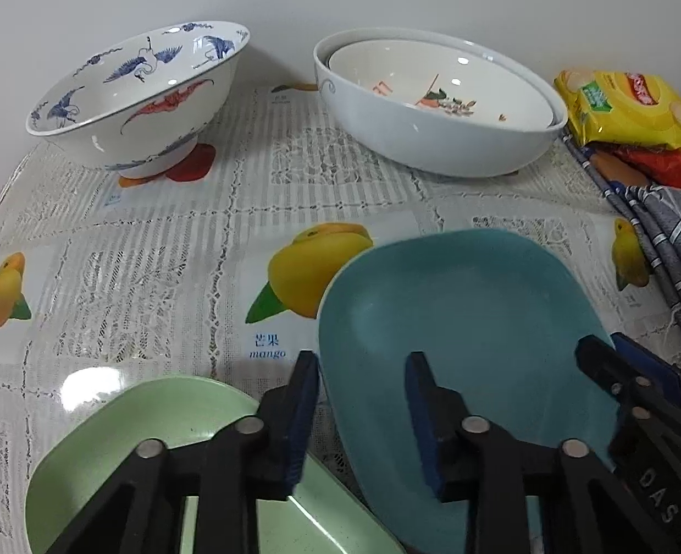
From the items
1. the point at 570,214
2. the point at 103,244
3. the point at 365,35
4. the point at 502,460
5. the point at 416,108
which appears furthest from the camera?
the point at 365,35

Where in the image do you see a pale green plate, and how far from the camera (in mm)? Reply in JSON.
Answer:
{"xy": [142, 414], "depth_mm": 112}

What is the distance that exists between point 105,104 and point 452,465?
0.345 metres

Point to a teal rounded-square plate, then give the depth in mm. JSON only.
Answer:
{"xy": [465, 311], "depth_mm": 161}

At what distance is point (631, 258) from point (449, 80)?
230 millimetres

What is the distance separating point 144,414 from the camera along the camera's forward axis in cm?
11.2

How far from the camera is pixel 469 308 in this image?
161 millimetres

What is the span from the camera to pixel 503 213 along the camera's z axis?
0.662 feet

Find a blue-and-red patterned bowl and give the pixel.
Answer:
[141, 97]

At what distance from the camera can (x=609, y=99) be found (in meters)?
0.226

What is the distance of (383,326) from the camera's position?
0.155 m

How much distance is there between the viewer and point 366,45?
0.248 metres

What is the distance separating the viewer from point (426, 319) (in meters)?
0.158

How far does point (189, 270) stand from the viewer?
173 mm

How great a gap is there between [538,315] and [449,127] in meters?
0.111

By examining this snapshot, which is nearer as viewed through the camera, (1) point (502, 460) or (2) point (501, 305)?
(1) point (502, 460)

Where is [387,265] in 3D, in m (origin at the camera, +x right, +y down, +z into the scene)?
(0.022, -0.005, 0.159)

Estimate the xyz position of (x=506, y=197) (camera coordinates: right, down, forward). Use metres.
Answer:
(0.116, -0.056, 0.212)

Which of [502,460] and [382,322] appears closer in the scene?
[502,460]

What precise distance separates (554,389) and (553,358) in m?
0.017
